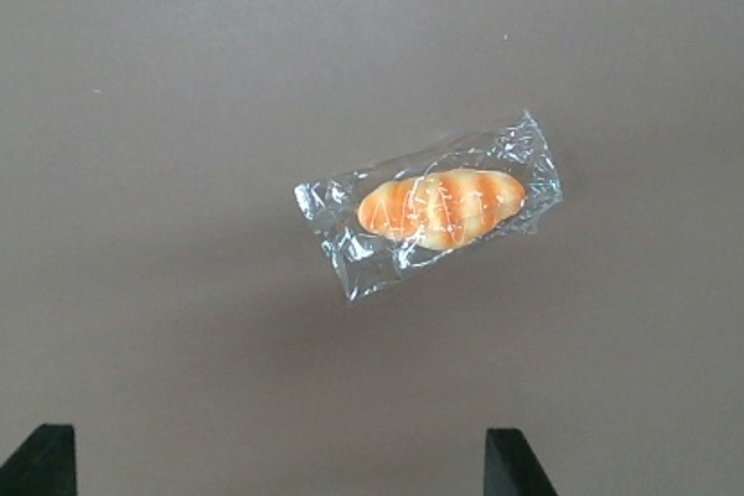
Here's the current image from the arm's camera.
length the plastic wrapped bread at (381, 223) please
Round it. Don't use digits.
eight inches
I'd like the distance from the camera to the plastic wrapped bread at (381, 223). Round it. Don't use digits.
twenty-two inches
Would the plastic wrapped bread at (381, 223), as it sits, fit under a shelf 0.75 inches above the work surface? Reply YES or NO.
NO
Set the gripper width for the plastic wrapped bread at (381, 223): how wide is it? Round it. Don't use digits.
three inches
